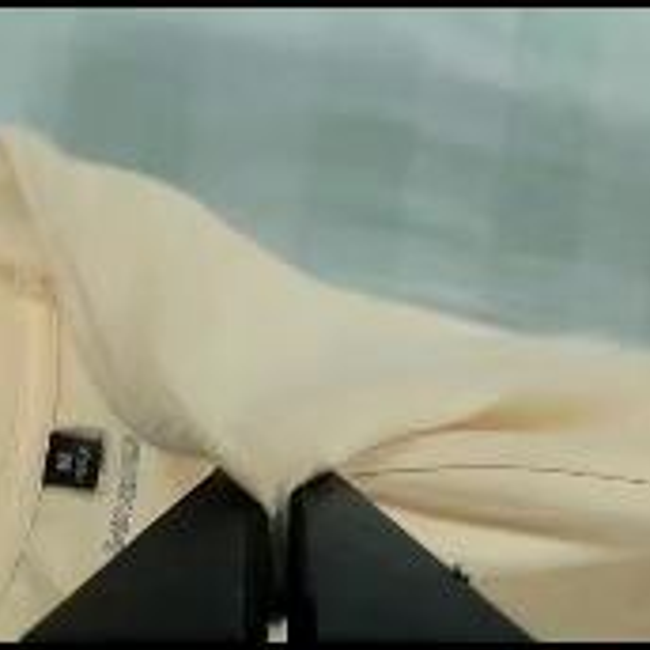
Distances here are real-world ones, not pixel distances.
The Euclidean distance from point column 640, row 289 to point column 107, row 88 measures 21.8 centimetres.
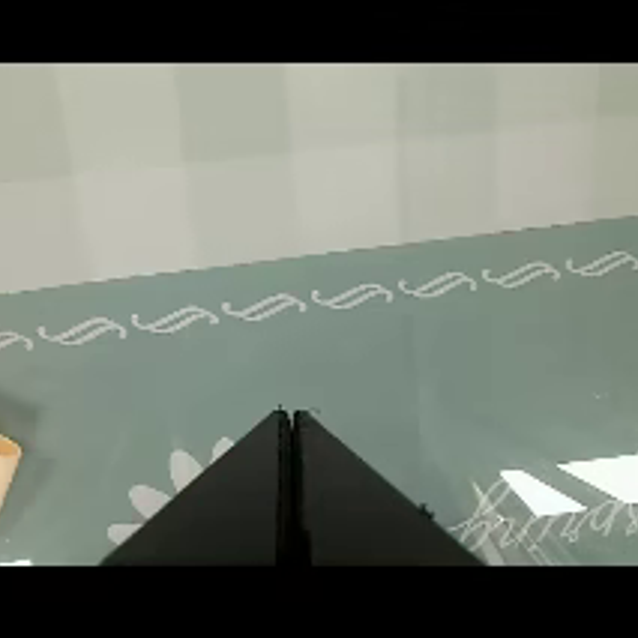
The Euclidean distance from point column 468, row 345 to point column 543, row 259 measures 4.6 centimetres.
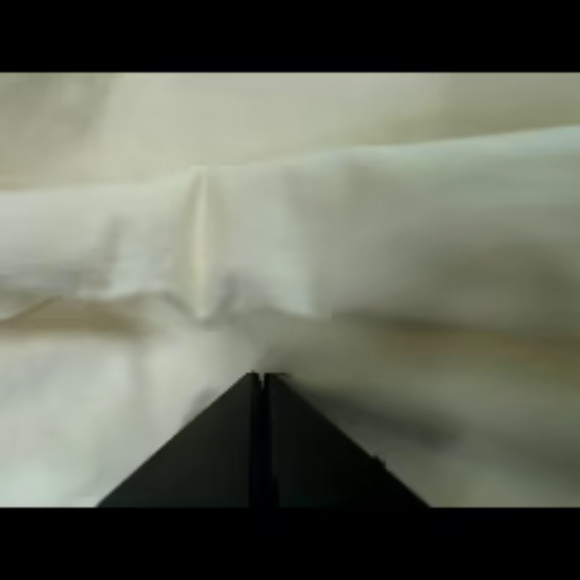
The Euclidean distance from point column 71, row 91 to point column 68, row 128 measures 0.9 centimetres.
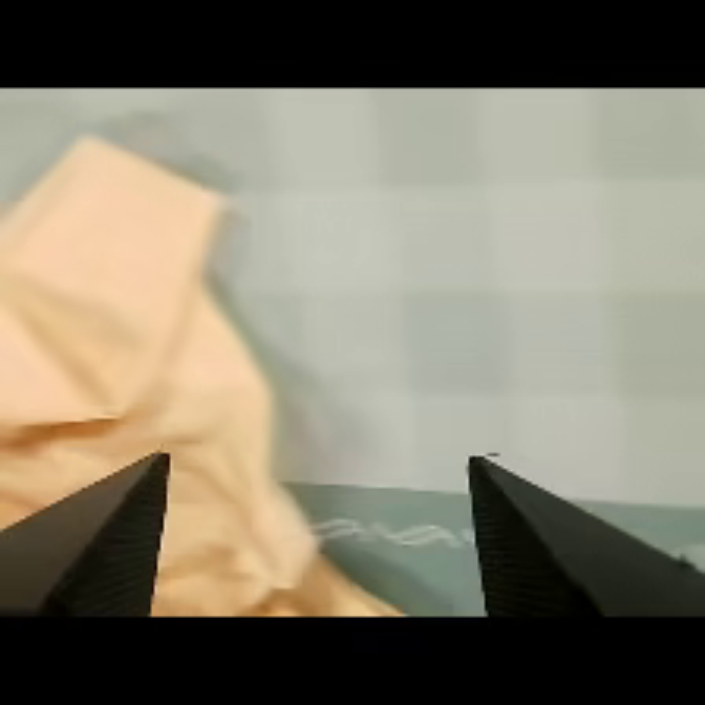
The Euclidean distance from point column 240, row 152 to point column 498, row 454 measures 15.4 centimetres.
